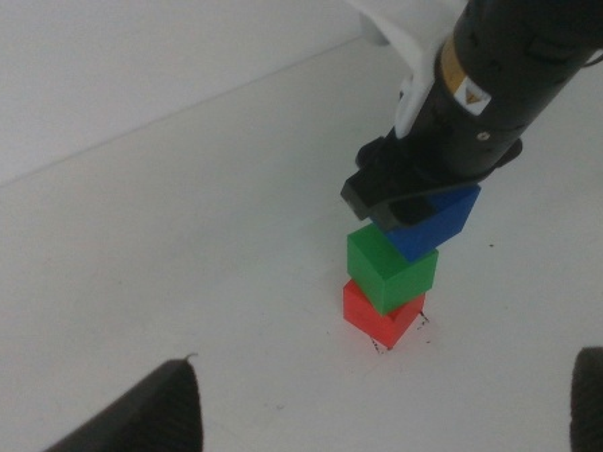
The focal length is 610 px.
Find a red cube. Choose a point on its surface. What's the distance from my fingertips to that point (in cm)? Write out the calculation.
Where the fingertips would meet: at (386, 401), depth ≈ 11.9 cm
Red cube: at (385, 327), depth ≈ 50.0 cm
Forward = object depth − fingertip depth = 50.0 − 11.9 = 38.1 cm
Right of the fingertips ≈ 1.2 cm
Down from the fingertips ≈ 3.9 cm
Straight-line distance = √(forward² + right² + down²) = √(38.1² + 1.2² + 3.9²) = 38.3 cm
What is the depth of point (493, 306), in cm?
54.9
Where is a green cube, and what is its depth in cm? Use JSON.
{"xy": [395, 280], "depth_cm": 44.6}
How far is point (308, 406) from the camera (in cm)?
48.8
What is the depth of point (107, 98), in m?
0.639
